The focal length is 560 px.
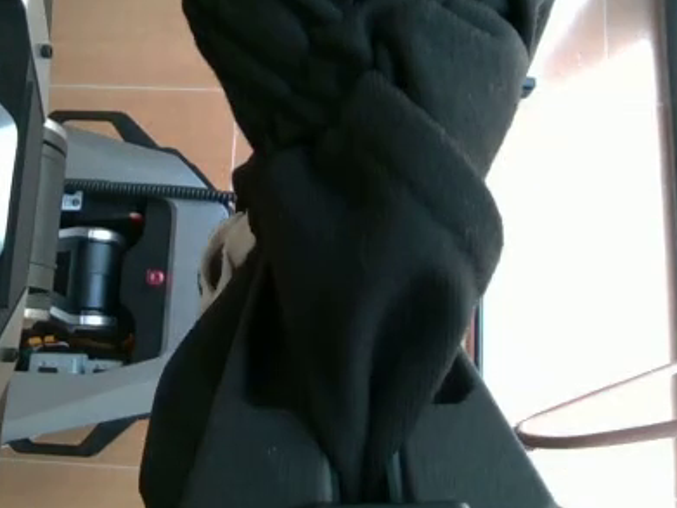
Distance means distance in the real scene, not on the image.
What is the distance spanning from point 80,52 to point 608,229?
1.178 metres

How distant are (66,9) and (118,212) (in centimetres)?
57.6

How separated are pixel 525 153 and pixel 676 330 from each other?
466mm

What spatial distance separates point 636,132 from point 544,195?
235 millimetres

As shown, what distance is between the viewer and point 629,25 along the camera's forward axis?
1248 millimetres

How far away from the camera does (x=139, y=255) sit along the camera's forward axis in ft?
3.004

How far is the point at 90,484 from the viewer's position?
41.90 inches

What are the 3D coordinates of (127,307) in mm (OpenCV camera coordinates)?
(-353, 90, 907)

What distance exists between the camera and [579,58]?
1238mm

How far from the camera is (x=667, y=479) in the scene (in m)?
1.153

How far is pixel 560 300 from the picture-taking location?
118.6cm

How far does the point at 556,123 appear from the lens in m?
1.222

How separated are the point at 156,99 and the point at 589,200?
931 millimetres

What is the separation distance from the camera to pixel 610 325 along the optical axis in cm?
118.2

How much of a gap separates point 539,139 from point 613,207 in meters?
0.206

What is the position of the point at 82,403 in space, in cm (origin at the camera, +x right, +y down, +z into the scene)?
(-40.8, 23.8, 85.5)

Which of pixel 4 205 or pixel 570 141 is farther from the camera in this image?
pixel 570 141

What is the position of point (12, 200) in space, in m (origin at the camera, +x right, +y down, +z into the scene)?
(-0.221, -0.037, 0.360)

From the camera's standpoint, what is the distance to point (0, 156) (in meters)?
0.352

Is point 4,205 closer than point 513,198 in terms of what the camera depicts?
Yes

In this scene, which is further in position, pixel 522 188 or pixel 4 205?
pixel 522 188
